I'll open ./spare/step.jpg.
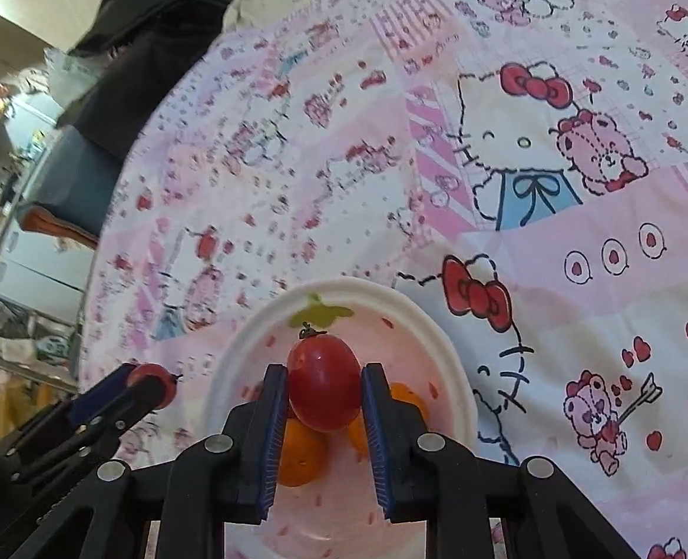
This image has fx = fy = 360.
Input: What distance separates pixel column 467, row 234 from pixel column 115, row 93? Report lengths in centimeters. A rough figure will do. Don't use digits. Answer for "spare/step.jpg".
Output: seventy-two centimetres
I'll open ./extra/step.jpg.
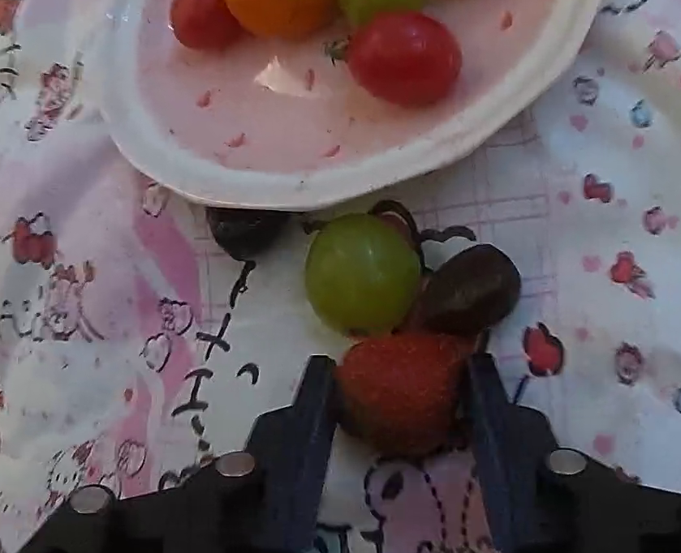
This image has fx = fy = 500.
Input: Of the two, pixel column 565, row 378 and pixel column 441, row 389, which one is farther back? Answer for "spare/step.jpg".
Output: pixel column 441, row 389
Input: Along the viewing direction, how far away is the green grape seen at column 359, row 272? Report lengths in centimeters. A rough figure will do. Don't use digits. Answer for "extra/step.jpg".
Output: thirteen centimetres
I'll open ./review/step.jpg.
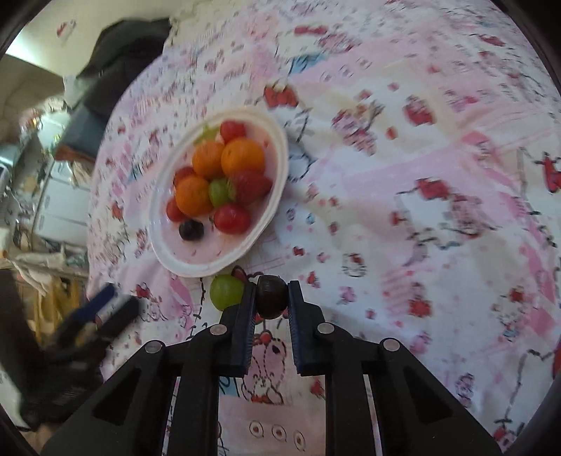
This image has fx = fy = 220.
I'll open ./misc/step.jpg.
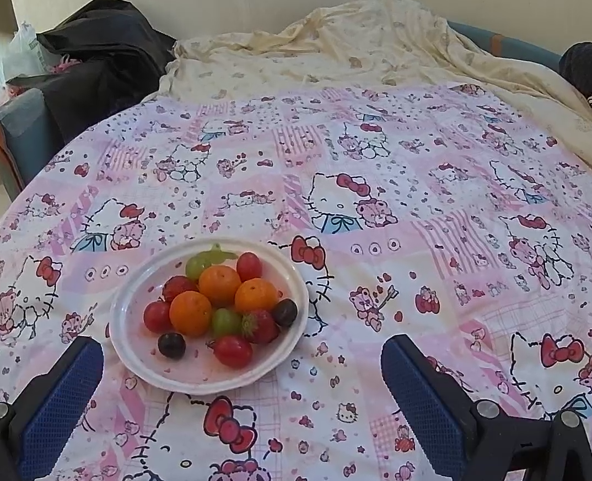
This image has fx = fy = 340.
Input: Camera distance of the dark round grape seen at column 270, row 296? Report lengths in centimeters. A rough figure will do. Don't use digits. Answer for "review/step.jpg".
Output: eleven centimetres
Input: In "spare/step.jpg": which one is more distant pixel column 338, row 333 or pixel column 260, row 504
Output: pixel column 338, row 333
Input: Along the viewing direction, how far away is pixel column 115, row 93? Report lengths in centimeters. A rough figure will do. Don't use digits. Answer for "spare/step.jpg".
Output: fifty-five centimetres
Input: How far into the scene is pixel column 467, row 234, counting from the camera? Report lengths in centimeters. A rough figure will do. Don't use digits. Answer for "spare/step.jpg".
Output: nineteen centimetres
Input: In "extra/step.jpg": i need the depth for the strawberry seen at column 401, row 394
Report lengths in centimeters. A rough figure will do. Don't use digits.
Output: eleven centimetres
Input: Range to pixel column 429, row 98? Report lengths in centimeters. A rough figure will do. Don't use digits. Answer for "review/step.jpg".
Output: twelve centimetres
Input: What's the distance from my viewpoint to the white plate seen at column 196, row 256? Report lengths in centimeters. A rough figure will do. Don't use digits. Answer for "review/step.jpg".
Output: twenty-two centimetres
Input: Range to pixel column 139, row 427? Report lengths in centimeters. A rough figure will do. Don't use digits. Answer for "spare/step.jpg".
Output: thirty-one centimetres
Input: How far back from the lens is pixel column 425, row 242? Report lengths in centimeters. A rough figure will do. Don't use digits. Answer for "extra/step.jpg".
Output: fourteen centimetres
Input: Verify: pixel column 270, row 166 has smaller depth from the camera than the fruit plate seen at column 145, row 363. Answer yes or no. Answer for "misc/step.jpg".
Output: no
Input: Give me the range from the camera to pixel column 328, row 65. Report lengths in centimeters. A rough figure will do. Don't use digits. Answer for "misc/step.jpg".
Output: one hundred twelve centimetres
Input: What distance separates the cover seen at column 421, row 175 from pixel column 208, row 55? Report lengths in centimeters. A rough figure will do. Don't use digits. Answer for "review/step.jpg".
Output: forty-eight centimetres
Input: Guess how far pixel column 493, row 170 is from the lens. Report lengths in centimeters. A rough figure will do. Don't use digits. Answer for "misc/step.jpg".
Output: fifty centimetres
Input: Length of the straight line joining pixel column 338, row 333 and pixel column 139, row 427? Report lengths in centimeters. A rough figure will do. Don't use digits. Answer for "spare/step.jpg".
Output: twenty-five centimetres
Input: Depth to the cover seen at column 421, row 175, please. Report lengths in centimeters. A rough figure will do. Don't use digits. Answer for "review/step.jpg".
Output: twelve centimetres
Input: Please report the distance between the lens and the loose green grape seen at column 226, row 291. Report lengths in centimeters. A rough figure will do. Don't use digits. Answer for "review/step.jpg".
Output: seventeen centimetres
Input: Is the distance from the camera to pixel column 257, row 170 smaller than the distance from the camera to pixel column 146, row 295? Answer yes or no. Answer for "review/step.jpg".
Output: yes
